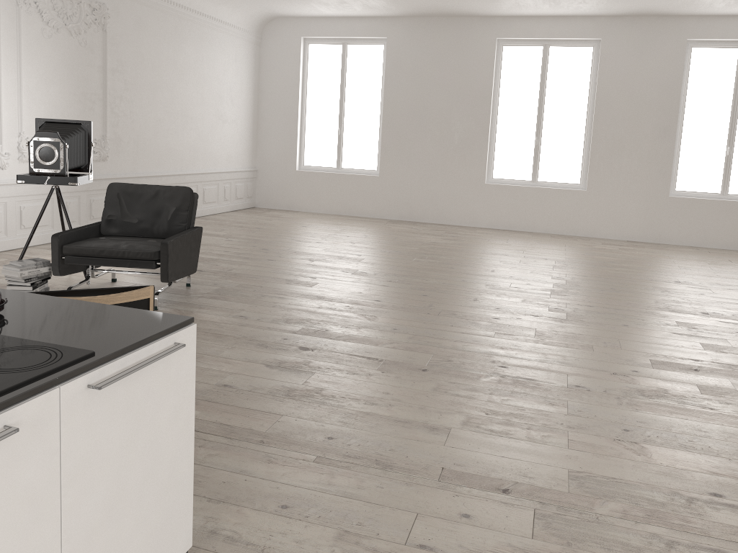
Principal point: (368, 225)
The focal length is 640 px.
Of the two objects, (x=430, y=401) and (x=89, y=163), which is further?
(x=89, y=163)

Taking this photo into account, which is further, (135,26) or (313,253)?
(135,26)

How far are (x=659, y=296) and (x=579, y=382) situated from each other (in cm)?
323

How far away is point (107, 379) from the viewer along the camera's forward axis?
161 centimetres

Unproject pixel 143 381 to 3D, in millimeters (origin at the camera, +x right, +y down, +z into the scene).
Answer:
(-631, 435, 1778)

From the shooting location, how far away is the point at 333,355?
4.38 meters

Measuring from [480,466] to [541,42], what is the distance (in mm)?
9825

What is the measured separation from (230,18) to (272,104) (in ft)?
6.42

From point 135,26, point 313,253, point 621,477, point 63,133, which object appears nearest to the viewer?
point 621,477

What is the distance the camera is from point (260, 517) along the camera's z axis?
2470 millimetres

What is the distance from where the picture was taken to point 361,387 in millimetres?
3828

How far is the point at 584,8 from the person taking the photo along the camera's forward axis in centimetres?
1038

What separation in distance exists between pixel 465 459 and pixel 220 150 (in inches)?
377

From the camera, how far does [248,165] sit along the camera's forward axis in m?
12.8

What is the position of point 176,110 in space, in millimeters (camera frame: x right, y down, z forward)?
(-3108, -1857, 10272)

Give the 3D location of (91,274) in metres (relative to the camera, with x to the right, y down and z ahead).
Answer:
(-2.47, 0.44, 5.67)

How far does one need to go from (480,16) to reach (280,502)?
410 inches

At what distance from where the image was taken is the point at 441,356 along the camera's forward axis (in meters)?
4.49

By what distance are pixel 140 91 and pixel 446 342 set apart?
21.9ft

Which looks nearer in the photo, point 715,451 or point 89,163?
point 715,451

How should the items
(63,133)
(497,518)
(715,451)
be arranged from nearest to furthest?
1. (497,518)
2. (715,451)
3. (63,133)

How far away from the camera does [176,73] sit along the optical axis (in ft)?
33.4

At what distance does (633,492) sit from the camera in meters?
2.81
